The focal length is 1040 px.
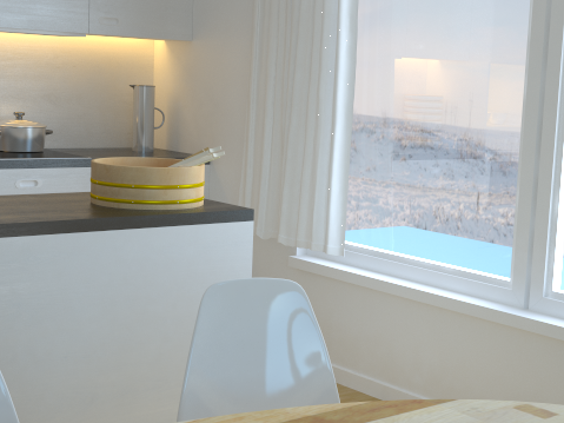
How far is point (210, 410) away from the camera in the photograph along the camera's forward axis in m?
2.53

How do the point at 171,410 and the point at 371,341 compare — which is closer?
the point at 171,410

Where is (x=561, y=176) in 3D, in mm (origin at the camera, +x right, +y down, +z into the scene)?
(1048, -133, 3850)

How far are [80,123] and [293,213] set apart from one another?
154cm

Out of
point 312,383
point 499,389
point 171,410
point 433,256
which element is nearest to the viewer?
point 312,383

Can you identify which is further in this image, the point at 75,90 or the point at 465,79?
the point at 75,90

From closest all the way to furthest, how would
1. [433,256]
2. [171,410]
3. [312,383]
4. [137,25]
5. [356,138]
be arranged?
[312,383] < [171,410] < [433,256] < [356,138] < [137,25]

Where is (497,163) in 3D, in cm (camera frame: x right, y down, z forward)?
(86, -19, 411)

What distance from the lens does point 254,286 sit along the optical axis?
102 inches

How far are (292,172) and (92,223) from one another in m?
1.77

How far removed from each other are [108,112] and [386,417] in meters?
4.02

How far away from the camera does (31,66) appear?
5.53m

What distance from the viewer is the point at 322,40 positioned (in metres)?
4.64

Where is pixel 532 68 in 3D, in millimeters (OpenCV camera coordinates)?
(953, -542, 3911)

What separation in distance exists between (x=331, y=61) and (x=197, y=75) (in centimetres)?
118

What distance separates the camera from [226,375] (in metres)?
2.56

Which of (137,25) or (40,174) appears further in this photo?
(137,25)

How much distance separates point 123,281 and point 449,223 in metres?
1.62

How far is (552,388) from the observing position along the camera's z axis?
151 inches

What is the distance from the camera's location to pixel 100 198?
346 centimetres

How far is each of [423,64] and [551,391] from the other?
148cm

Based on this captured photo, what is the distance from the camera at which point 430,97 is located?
14.4 feet

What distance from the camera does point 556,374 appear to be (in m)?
3.81
